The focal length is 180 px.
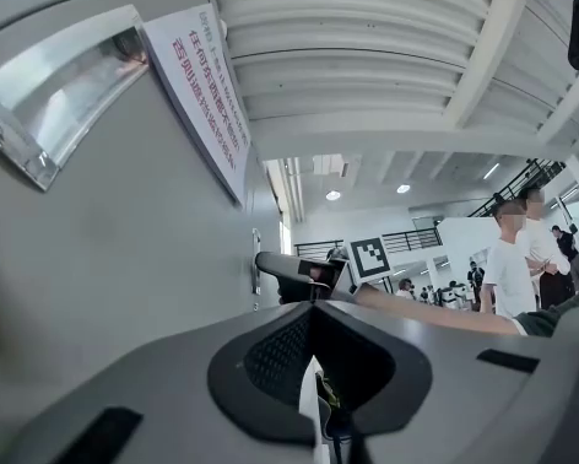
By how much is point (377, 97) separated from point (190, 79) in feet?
5.150

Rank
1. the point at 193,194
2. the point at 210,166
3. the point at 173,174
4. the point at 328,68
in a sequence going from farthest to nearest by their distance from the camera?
1. the point at 328,68
2. the point at 210,166
3. the point at 193,194
4. the point at 173,174

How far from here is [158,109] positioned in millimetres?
94

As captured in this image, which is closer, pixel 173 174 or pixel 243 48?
pixel 173 174

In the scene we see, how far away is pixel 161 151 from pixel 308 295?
0.842ft

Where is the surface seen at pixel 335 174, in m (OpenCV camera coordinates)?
(1.221, -1.524, 4.721)

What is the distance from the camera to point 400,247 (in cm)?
572.6

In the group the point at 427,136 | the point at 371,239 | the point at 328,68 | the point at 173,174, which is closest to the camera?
the point at 173,174

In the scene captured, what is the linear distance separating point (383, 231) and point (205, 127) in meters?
6.434

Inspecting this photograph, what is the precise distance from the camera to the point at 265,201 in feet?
1.363

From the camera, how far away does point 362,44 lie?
0.781 m

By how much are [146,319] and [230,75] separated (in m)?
0.289

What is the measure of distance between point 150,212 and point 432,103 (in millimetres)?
1963

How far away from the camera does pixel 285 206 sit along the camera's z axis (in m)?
5.795

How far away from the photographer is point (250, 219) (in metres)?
0.296

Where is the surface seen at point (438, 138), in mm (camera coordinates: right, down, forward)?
(1232, -767, 1154)

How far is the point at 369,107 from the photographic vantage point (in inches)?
48.10

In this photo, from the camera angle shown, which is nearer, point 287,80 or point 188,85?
point 188,85

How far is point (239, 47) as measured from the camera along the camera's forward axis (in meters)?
0.827

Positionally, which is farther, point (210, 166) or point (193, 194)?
point (210, 166)

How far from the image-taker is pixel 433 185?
4925 millimetres

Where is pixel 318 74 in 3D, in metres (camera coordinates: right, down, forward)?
(0.179, -1.074, 1.009)

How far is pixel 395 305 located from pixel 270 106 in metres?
1.491
